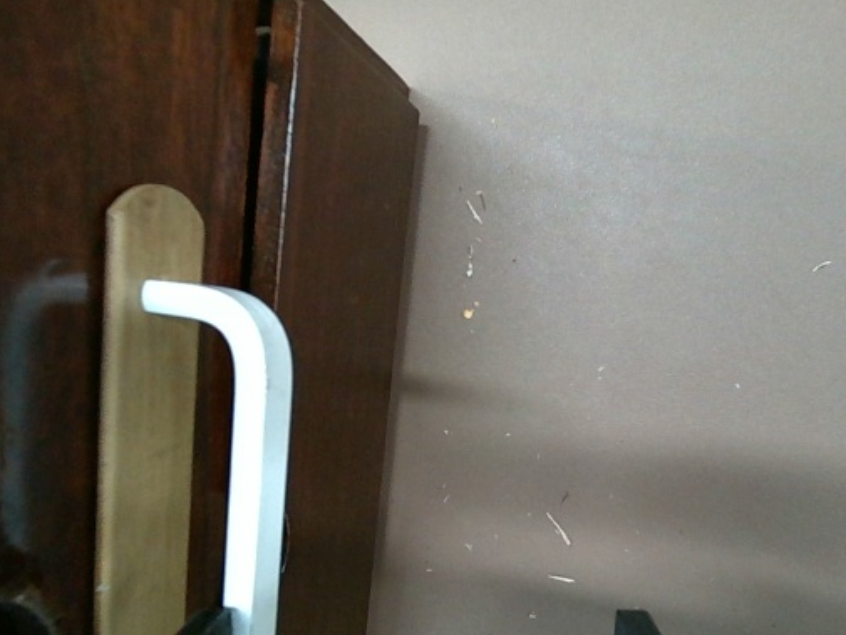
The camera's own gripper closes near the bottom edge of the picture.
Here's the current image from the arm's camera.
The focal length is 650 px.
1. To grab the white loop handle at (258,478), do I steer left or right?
left
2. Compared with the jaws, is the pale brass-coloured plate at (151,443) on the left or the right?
left
